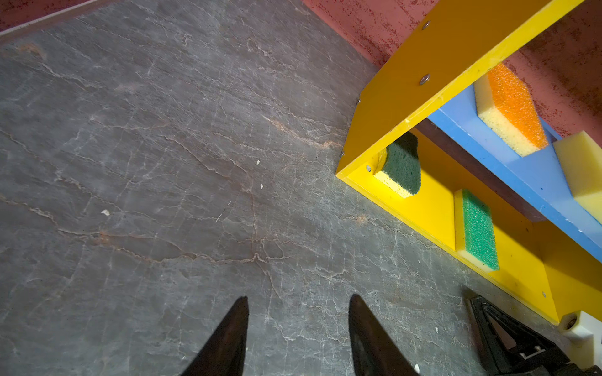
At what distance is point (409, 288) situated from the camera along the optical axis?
283 mm

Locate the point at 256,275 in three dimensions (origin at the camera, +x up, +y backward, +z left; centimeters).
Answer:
(-8.1, -20.7, 4.2)

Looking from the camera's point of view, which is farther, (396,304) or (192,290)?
(396,304)

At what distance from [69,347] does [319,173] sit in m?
0.262

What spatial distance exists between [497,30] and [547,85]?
42.9 centimetres

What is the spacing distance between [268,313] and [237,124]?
199mm

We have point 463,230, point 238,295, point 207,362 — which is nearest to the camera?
point 207,362

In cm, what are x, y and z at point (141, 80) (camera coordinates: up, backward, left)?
(10.7, -23.0, 17.1)

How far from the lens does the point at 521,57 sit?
1.286ft

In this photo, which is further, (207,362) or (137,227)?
(137,227)

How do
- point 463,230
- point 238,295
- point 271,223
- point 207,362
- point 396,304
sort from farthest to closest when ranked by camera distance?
point 463,230
point 396,304
point 271,223
point 238,295
point 207,362

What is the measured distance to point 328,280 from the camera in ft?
0.781

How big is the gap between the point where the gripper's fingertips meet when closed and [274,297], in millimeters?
126

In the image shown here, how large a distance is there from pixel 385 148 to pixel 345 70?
186 mm

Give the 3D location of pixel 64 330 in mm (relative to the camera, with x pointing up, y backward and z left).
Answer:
(-91, -143, 159)

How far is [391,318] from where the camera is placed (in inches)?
10.01

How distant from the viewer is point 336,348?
0.705 ft

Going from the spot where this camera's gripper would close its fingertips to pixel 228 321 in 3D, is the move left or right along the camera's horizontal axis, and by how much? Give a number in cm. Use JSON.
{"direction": "left", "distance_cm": 2.5}

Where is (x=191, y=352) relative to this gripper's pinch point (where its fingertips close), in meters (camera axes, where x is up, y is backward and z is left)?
(-0.071, -0.072, 0.084)

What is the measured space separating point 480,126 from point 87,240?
359 mm

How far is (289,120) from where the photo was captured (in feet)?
0.989

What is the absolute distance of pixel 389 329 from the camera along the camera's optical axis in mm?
248

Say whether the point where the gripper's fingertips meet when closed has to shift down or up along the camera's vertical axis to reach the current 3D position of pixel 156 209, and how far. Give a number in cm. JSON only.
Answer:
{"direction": "up", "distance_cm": 3.1}

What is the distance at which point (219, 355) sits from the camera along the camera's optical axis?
0.209 feet

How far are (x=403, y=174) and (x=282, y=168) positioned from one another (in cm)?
17.9

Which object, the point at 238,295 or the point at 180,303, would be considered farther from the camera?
the point at 238,295

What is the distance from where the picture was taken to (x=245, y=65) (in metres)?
0.304
